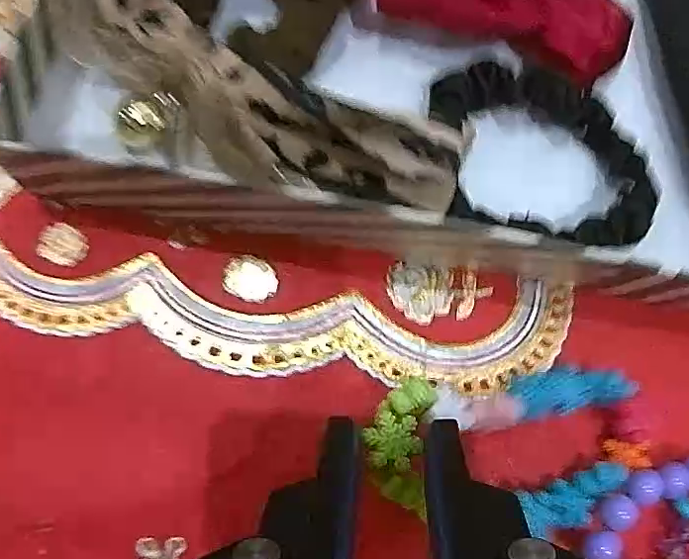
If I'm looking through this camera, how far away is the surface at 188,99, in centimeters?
14.0 centimeters

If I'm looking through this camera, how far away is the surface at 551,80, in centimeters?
15.2 centimeters

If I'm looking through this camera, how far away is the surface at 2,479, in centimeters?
13.4 centimeters

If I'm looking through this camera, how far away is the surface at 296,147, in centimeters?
13.9 centimeters

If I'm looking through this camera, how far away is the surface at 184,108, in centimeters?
14.1 centimeters

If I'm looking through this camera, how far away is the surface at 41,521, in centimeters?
13.3 centimeters

